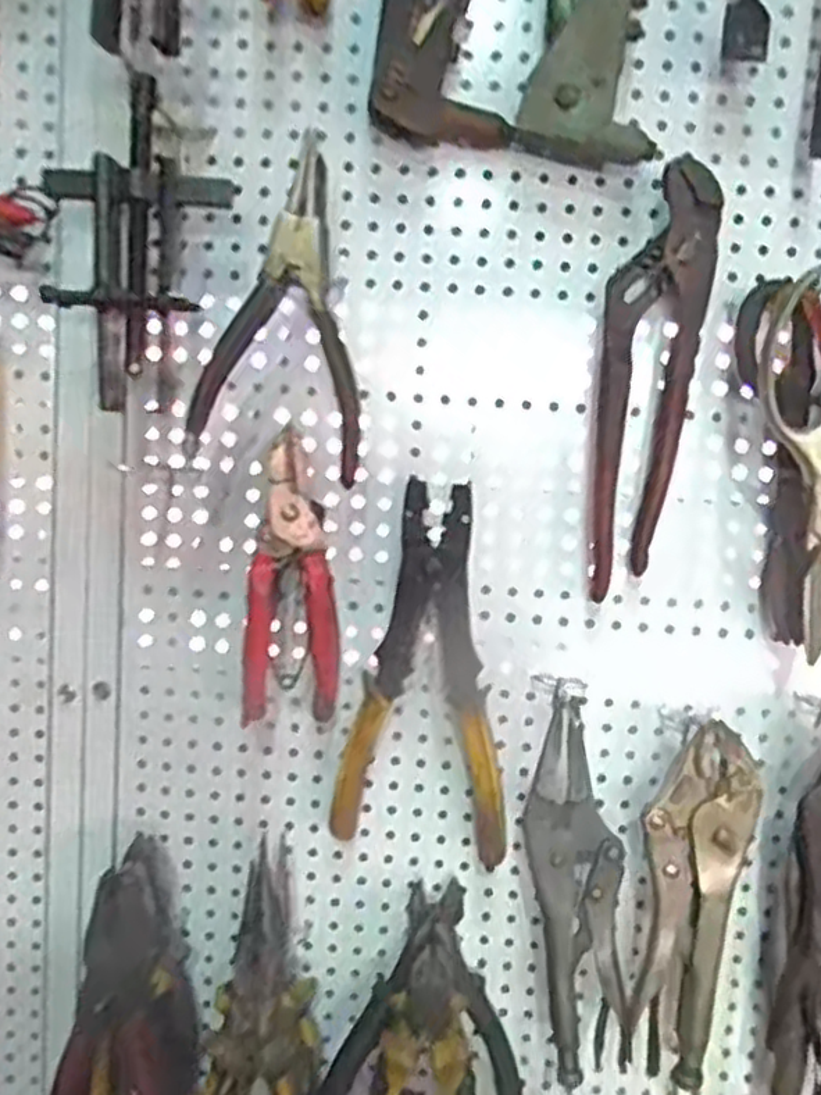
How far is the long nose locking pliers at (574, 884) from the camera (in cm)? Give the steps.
Edges: (559, 682), (569, 1089)
Actual size across the line of sight: about 22.3 cm
Size in pixels = sqrt((569 - 559)^2 + (1089 - 682)^2) = 407 px
Focal length: about 900 px
Distance from the camera = focal length * actual size / size in pixels = 900 * 22.3 / 407 = 49.3 cm
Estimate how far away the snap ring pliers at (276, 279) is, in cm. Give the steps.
Edges: (308, 134), (349, 488)
Actual size across the line of sight: about 18.6 cm
Size in pixels = sqrt((349 - 308)^2 + (488 - 134)^2) = 356 px
Distance from the camera = focal length * actual size / size in pixels = 900 * 18.6 / 356 = 47.0 cm
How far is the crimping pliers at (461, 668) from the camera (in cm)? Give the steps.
Edges: (419, 478), (348, 841)
Actual size across the line of sight: about 22.1 cm
Size in pixels = sqrt((419 - 348)^2 + (841 - 478)^2) = 370 px
Distance from the camera = focal length * actual size / size in pixels = 900 * 22.1 / 370 = 53.8 cm
